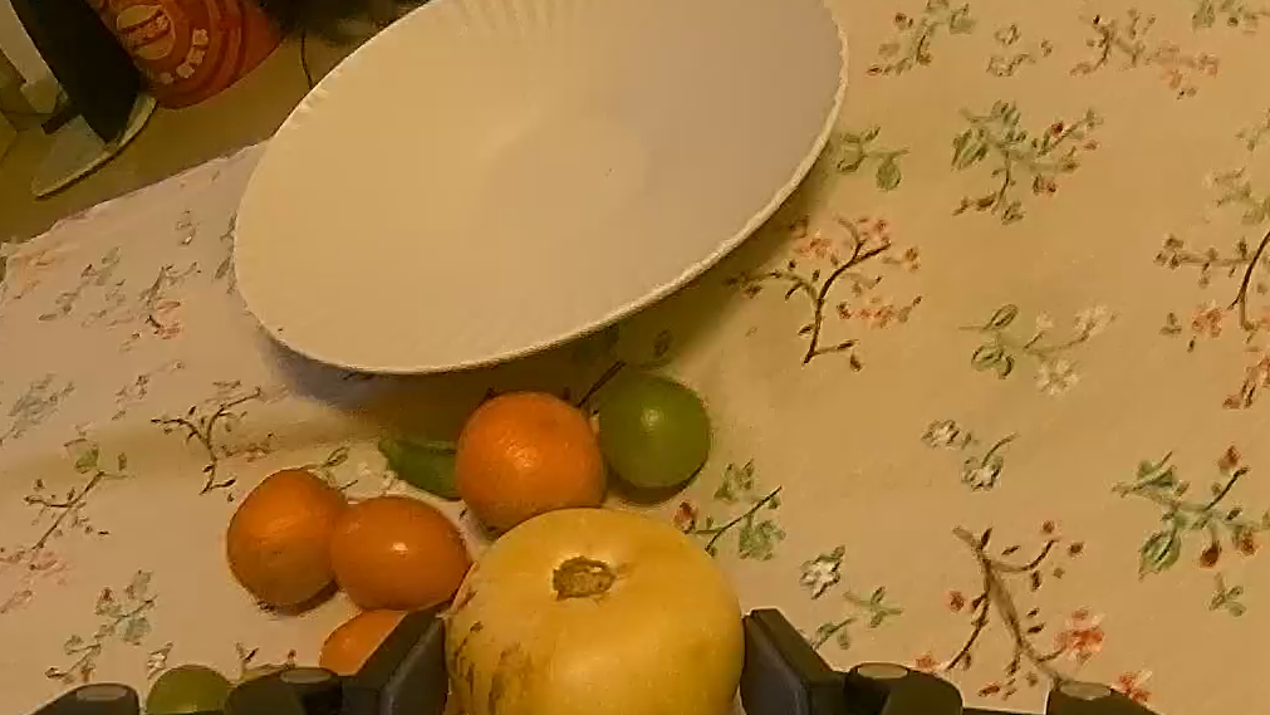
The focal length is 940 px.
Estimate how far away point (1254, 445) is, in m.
0.179
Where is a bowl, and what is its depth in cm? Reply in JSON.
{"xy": [349, 220], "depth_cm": 31.4}
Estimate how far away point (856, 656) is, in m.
0.189
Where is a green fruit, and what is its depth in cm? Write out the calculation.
Pixel: (653, 430)
Edges: (633, 370), (675, 492)
Size in the image = √((675 − 633)² + (492 − 370)²) = 129 px
Actual size ≈ 3.2 cm
Distance from the camera = focal length × actual size / size in the image = 940 × 3.2 / 129 = 23.3 cm
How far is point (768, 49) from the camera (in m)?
0.281
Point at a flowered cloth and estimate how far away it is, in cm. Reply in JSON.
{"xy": [1229, 270], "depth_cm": 20.6}
